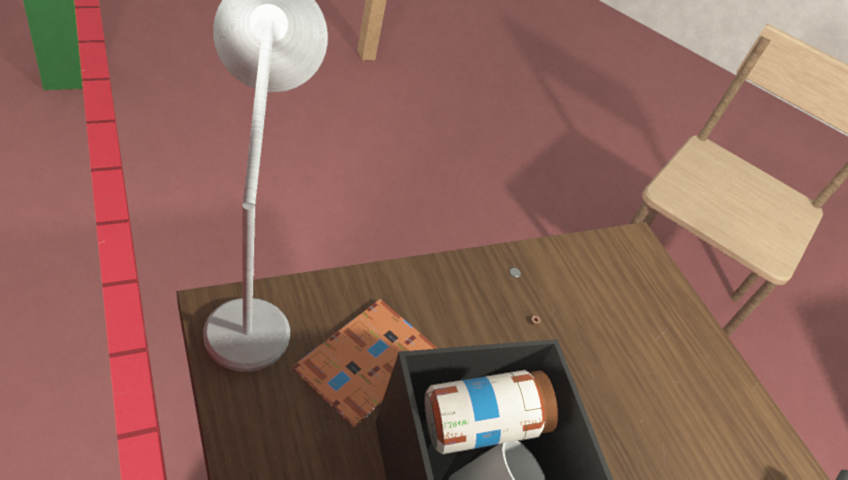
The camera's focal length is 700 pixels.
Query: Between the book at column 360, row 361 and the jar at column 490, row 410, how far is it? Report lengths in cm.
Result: 27.1
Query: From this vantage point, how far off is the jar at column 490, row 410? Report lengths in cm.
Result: 74.6
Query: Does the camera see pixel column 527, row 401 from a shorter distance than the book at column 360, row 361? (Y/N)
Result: Y.
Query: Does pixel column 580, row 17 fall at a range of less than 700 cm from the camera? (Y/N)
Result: Y.
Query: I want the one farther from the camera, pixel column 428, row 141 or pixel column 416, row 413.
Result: pixel column 428, row 141
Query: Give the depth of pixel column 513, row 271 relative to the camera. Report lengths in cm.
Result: 114.7
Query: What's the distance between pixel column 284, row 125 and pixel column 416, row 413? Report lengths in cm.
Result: 193.1
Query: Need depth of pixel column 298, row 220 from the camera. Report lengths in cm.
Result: 223.4
